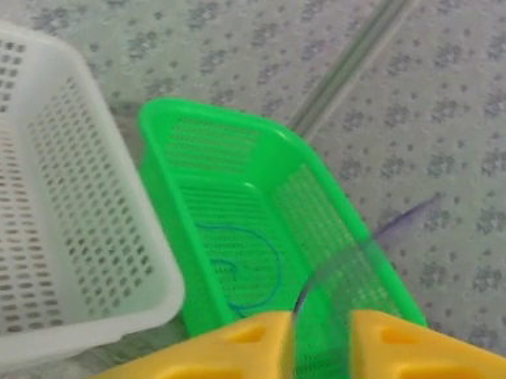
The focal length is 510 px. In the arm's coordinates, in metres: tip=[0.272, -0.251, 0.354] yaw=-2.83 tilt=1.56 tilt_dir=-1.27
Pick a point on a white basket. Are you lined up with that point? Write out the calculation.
White basket: pixel (30, 253)
Spot straight below the gripper: below the picture
Gap right in the picture ≈ -0.088 m
Gap up in the picture ≈ 0.288 m
Picture right, in the arm's axes = (cos(yaw), sin(yaw)) = (cos(-2.83), sin(-2.83)) = (-0.952, -0.307)
Picture up, in the arm's axes = (-sin(yaw), cos(yaw)) = (0.307, -0.952)
Move = gap right × picture right + gap up × picture up = -0.088 × (-0.952, -0.307) + 0.288 × (0.307, -0.952) = (0.172, -0.247) m
New position = tip + move = (0.272, -0.251) + (0.172, -0.247) = (0.444, -0.498) m
Distance to move = √(0.172² + (-0.247)²) = 0.301 m
Lined up (within 0.02 m)? 0.301 ≥ 0.02, so no
